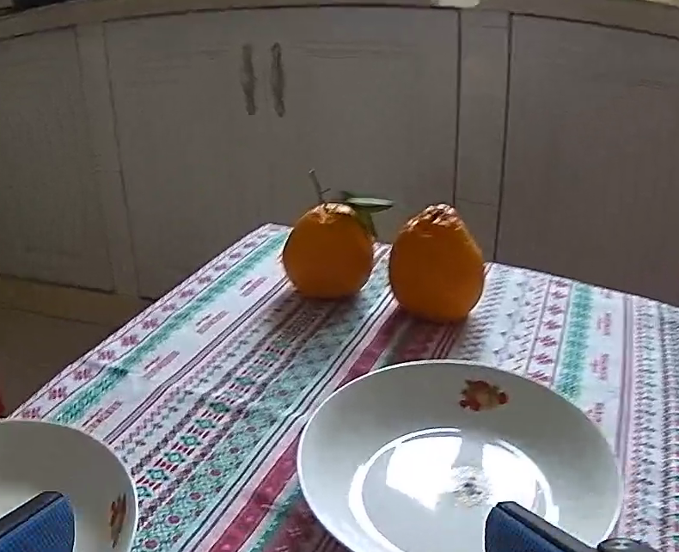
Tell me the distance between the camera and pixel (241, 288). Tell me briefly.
Somewhere near 0.574 metres.

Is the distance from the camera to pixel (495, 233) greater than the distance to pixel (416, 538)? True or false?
True

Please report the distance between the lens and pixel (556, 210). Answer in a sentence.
Pixel (556, 210) sits about 1.110 metres away.

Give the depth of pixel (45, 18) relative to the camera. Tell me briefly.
Roughly 1.252 metres from the viewpoint.

